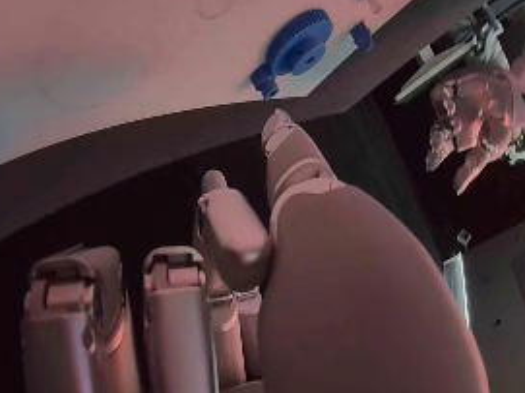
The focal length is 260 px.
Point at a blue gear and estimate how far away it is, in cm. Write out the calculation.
Pixel: (297, 47)
Edges: (272, 72), (328, 16)
Size in pixels = √((328 − 272)² + (72 − 16)²) = 79 px
Actual size ≈ 5.8 cm
Distance = focal length × actual size / size in pixels = 260 × 5.8 / 79 = 19.1 cm
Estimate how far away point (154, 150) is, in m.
0.226
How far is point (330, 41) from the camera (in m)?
0.247
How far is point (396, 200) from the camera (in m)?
1.906
